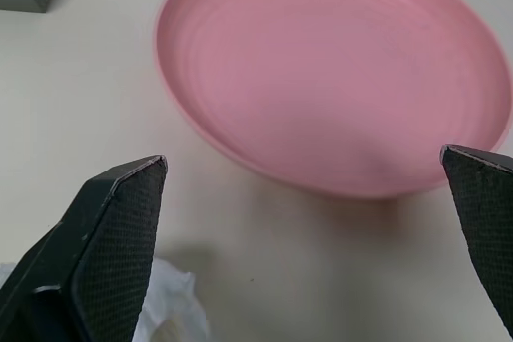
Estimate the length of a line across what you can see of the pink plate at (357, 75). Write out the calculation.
True size ~ 19.2 cm
Endpoints: (157, 25), (511, 114)
Size in the image = sqrt((511 - 157)**2 + (114 - 25)**2) = 365 px
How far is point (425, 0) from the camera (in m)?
0.262
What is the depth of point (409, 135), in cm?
20.7
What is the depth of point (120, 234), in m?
0.072
